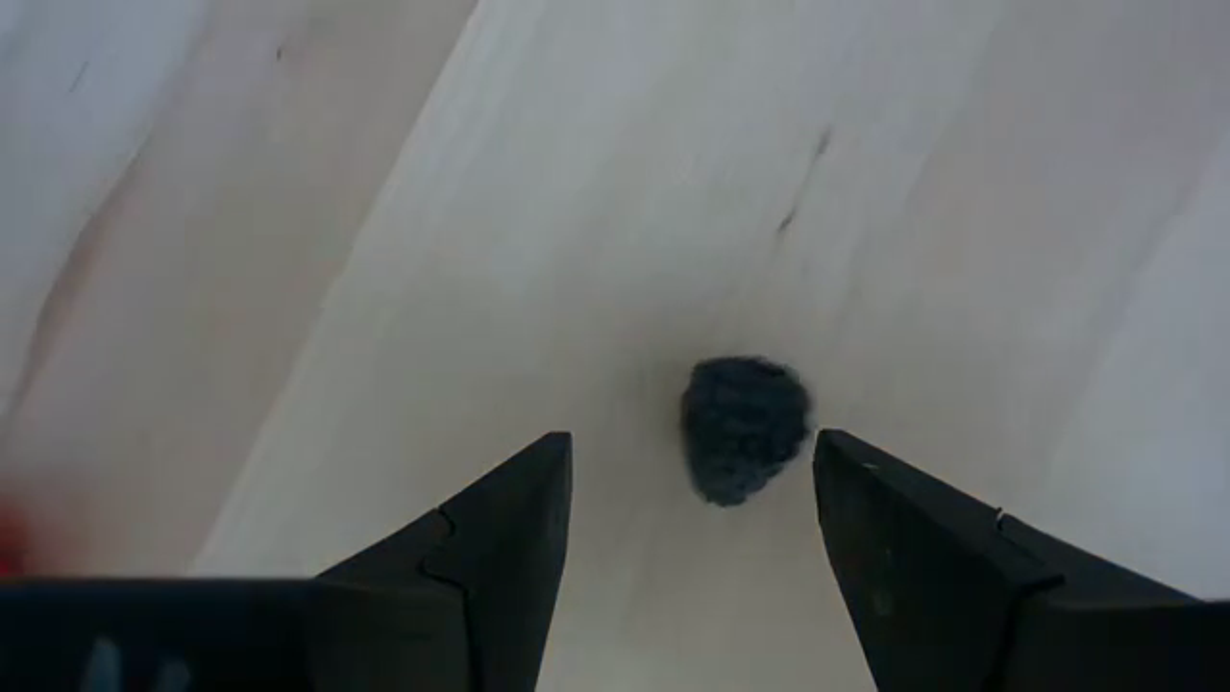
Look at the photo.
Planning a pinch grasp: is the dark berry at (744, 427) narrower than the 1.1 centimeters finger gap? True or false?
False
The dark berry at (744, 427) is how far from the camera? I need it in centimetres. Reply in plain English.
Looking through the camera, the dark berry at (744, 427) is about 10.6 centimeters away.
